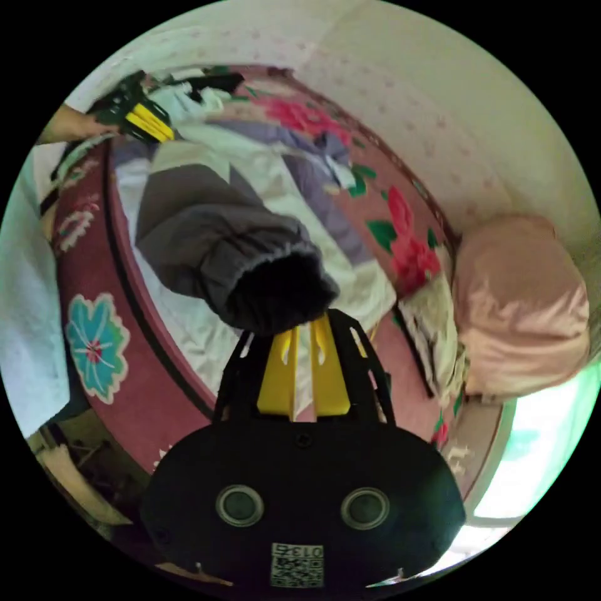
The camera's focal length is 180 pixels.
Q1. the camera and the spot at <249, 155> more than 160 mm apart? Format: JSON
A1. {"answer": true}

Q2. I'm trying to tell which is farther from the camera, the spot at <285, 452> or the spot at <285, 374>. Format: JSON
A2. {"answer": "spot at <285, 374>"}

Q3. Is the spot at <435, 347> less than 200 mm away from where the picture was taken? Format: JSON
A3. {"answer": false}

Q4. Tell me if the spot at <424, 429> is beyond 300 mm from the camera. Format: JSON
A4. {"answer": true}

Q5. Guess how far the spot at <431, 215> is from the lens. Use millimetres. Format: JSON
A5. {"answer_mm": 831}

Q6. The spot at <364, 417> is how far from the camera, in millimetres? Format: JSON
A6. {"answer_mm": 54}

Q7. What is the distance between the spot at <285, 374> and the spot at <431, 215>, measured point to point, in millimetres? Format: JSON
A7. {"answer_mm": 1246}

